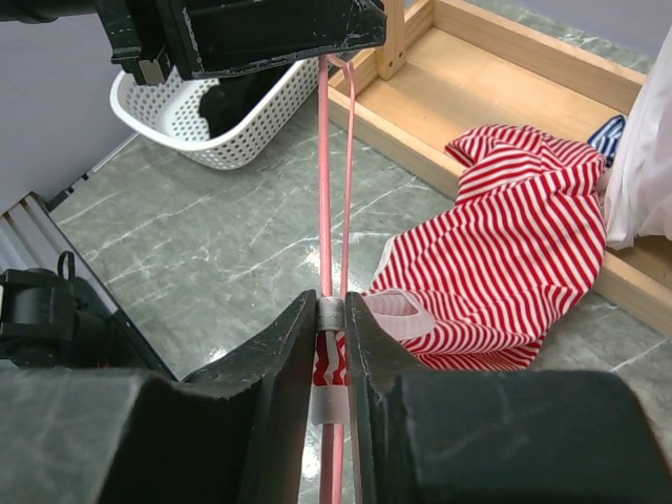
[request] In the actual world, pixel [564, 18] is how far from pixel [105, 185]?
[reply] approximately 71.5 cm
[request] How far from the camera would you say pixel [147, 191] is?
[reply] approximately 59.6 cm
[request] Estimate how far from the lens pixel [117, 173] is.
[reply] approximately 62.1 cm
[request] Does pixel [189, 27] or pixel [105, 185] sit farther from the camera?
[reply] pixel [105, 185]
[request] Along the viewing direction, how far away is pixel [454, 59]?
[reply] approximately 58.8 cm
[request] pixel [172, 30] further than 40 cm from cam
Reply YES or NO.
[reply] NO
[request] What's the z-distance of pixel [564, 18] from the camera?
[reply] approximately 58.5 cm
